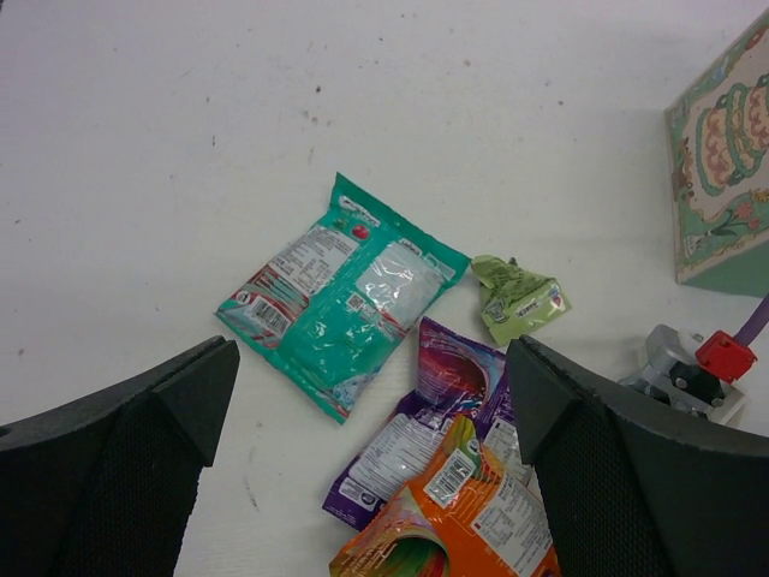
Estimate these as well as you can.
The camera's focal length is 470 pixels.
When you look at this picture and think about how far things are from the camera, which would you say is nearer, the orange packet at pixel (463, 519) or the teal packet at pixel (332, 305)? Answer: orange packet
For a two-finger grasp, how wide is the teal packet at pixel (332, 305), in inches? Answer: 6.1
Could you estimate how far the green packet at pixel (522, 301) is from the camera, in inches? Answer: 16.3
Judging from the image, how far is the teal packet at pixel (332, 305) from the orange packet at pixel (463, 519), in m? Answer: 0.178
